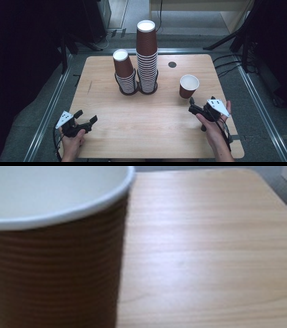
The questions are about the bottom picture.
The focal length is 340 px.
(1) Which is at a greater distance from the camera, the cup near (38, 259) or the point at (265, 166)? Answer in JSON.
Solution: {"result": "point at (265, 166)"}
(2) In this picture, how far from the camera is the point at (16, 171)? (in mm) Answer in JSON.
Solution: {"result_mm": 180}
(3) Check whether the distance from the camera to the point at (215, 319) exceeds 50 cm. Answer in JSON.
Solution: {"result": false}
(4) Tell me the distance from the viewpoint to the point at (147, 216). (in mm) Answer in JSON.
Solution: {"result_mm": 350}
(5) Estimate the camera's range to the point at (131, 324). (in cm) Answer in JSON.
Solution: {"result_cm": 22.2}
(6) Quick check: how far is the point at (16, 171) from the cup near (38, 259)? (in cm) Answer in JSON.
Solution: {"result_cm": 7.8}
